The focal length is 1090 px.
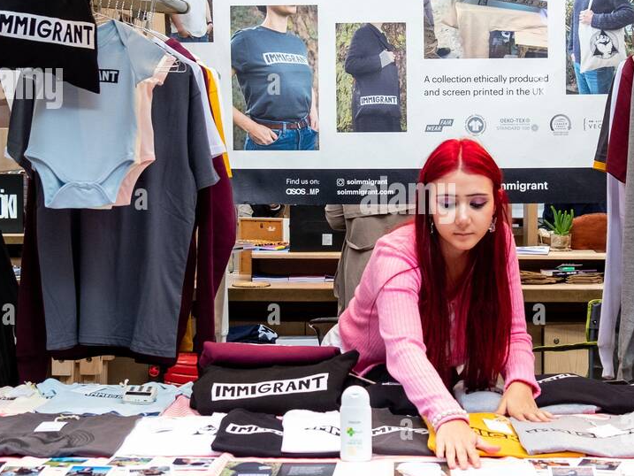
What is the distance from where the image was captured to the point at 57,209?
3458 millimetres

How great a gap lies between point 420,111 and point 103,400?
5.97 feet

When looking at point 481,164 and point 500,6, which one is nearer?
point 481,164

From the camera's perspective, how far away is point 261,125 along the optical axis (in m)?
4.38

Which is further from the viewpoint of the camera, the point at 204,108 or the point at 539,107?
the point at 539,107

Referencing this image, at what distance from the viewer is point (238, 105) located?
14.5 ft

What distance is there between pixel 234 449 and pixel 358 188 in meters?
1.89

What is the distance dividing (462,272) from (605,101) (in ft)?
5.35

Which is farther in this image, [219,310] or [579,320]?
[579,320]

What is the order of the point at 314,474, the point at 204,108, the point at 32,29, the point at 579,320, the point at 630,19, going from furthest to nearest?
the point at 579,320, the point at 630,19, the point at 204,108, the point at 32,29, the point at 314,474

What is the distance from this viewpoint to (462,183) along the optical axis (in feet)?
9.01

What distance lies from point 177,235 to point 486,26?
1568 mm

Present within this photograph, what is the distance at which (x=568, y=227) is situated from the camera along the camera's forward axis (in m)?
6.30

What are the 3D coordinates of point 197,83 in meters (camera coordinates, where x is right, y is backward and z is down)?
(-0.38, -3.53, -0.49)

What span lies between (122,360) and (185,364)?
1.68 meters

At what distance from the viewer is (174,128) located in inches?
138

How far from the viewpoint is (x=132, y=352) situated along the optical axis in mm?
3555

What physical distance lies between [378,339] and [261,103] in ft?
5.17

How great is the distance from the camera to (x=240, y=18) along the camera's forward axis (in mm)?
4352

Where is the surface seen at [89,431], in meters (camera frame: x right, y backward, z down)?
(-0.58, -2.82, 0.49)

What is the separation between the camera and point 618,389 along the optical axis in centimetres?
298

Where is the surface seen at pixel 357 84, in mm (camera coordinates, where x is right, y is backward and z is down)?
(162, -4312, -608)

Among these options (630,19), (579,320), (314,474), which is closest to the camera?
(314,474)
